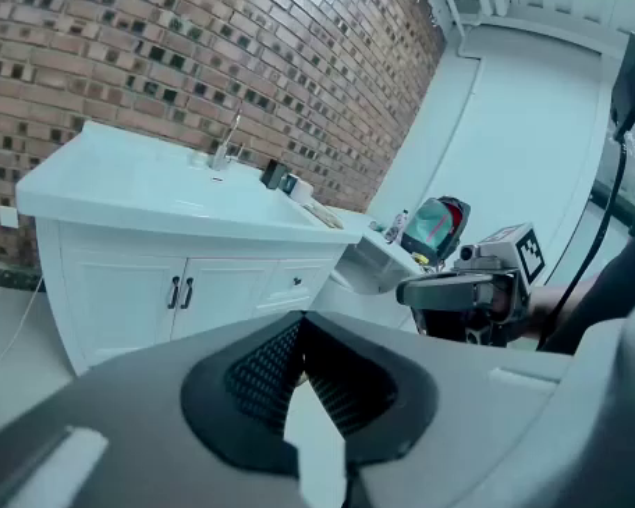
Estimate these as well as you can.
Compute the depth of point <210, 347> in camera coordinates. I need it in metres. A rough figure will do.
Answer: 0.07 m.
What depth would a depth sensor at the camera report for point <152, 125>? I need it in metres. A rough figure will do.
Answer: 0.52 m.
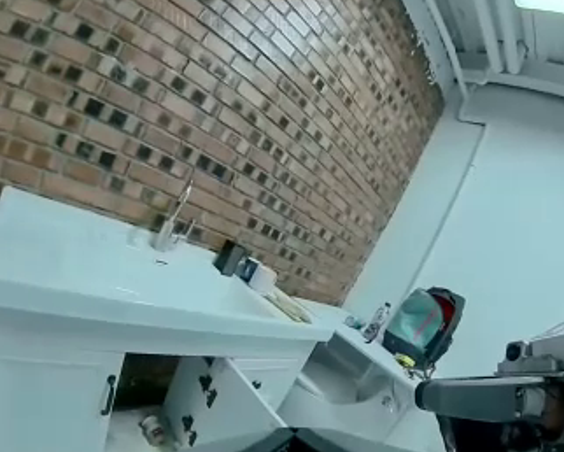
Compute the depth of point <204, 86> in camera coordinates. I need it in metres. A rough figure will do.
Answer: 0.87 m.
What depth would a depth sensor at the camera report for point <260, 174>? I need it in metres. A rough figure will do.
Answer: 1.11 m.
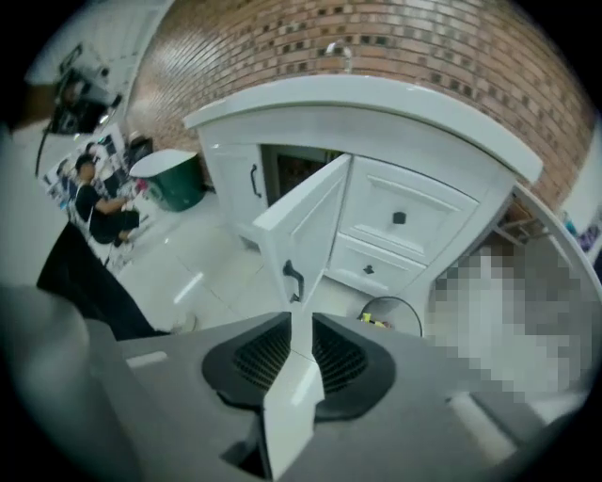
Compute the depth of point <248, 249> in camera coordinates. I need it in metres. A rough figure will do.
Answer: 1.01 m.
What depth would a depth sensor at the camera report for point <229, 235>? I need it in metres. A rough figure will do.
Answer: 1.10 m.
